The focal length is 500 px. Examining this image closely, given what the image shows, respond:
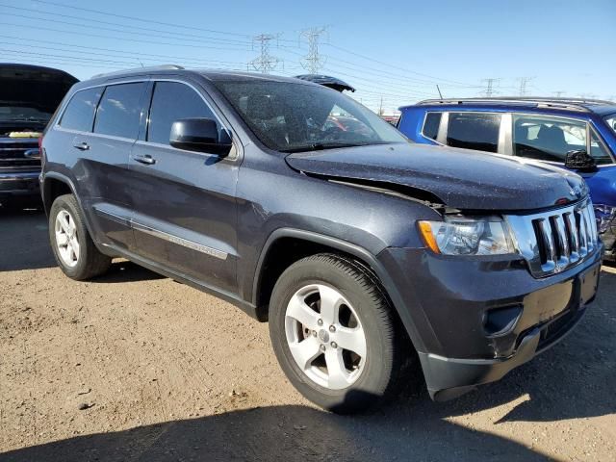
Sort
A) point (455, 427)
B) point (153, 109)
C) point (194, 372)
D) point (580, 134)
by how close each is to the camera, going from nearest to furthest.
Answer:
point (455, 427) → point (194, 372) → point (153, 109) → point (580, 134)

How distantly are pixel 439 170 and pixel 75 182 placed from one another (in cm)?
330

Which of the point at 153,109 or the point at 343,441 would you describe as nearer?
the point at 343,441

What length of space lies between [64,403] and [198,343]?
956 millimetres

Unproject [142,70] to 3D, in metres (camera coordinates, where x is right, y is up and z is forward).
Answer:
(-1.33, 1.29, 4.05)

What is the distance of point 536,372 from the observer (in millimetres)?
3127

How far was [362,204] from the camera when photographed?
238 cm

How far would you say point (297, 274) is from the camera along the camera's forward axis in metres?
2.67

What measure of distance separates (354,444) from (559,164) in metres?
4.11

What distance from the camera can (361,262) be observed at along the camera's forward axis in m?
2.51

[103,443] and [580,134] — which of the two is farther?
[580,134]

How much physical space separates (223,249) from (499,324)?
5.34 feet

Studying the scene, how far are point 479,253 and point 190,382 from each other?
187 cm

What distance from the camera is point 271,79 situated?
149 inches

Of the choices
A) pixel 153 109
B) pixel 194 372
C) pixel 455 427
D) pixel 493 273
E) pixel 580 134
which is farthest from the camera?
pixel 580 134

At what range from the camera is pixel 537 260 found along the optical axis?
232cm

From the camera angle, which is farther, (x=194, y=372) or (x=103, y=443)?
(x=194, y=372)

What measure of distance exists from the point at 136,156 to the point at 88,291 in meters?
1.57

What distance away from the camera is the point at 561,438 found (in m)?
2.50

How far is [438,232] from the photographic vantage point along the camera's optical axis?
7.25 feet

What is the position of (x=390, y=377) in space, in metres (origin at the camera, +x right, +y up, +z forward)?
(0.40, -0.71, 2.42)

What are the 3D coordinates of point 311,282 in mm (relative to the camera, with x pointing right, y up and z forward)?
(18, -269, 2627)

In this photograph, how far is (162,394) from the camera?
2908 millimetres
